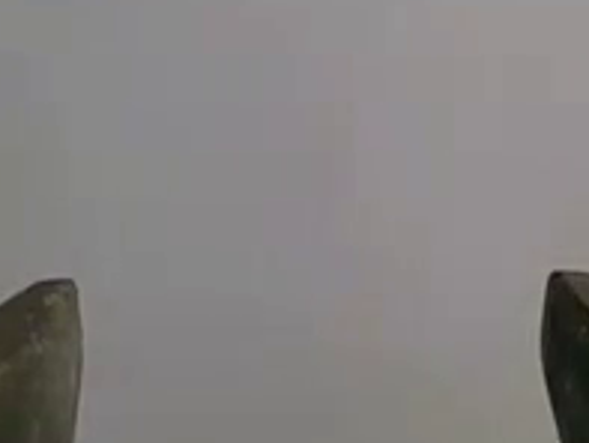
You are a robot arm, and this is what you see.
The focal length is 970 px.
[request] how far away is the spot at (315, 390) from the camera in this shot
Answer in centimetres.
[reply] 25.9 cm.
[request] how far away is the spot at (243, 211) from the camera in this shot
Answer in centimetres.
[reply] 27.8 cm.
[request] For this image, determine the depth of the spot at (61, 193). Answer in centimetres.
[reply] 28.1 cm.
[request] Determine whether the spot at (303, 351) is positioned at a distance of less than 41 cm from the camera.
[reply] Yes.
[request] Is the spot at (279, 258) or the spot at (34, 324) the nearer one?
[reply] The spot at (34, 324).
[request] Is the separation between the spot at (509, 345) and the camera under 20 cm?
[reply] No.
